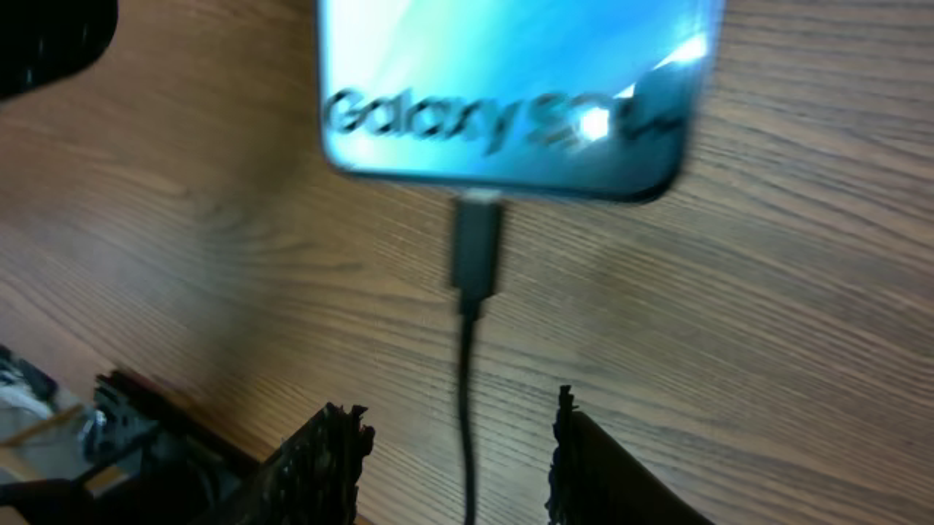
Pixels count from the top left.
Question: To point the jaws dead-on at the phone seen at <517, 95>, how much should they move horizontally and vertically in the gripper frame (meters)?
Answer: right: 0.010 m, then up: 0.063 m

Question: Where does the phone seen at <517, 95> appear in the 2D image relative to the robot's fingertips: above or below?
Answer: above

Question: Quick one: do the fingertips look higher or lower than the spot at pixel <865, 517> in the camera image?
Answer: higher

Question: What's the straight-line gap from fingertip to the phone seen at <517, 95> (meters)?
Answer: 0.066 m

